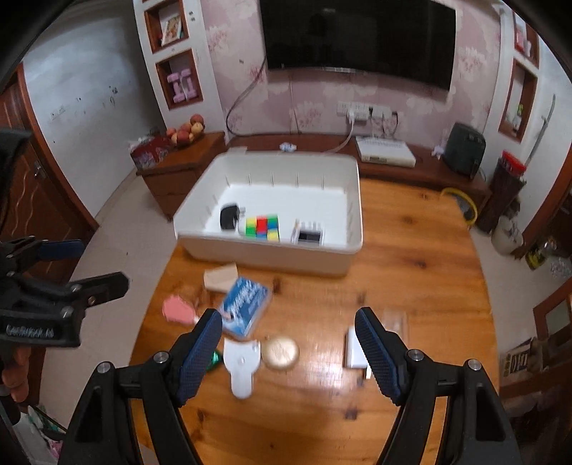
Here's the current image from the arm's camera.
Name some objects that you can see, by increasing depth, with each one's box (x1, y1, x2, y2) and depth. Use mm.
1. blue book: [218, 277, 271, 339], 296 mm
2. pink brush: [162, 295, 199, 324], 310 mm
3. colorful puzzle cube: [245, 215, 280, 242], 342 mm
4. white box: [173, 152, 363, 276], 467 mm
5. pink dumbbell: [167, 73, 186, 103], 884 mm
6. pink dumbbell: [181, 68, 198, 100], 992 mm

